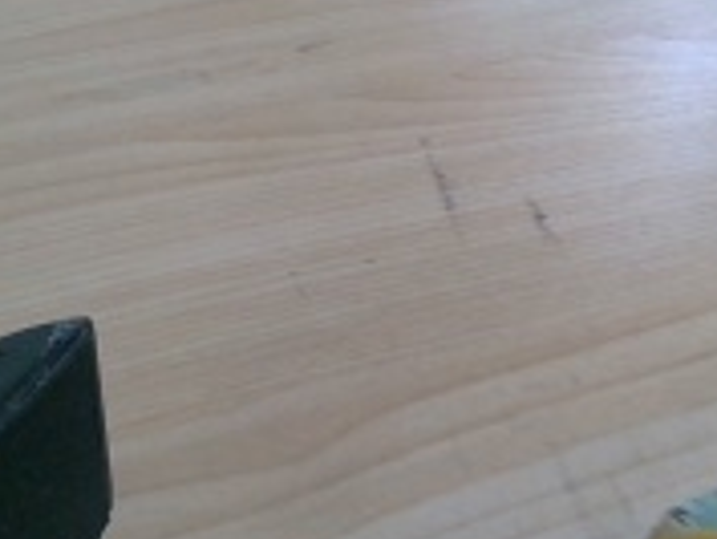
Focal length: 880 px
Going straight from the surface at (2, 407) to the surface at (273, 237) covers 15.1 cm.
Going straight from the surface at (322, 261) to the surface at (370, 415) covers 4.7 cm.
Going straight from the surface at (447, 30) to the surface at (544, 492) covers 16.3 cm.
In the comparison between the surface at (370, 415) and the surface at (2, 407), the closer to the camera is the surface at (2, 407).
